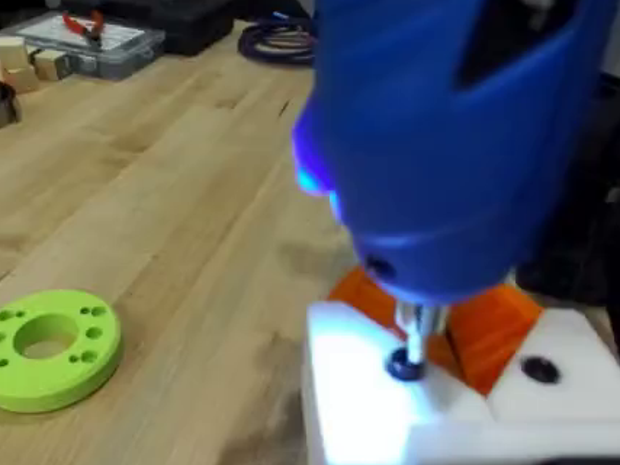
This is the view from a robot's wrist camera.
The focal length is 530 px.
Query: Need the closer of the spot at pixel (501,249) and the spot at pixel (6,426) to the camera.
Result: The spot at pixel (501,249).
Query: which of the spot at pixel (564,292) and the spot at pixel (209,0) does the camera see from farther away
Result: The spot at pixel (209,0).
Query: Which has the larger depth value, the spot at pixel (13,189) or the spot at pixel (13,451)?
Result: The spot at pixel (13,189).
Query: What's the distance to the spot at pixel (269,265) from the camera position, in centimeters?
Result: 42.9 cm.
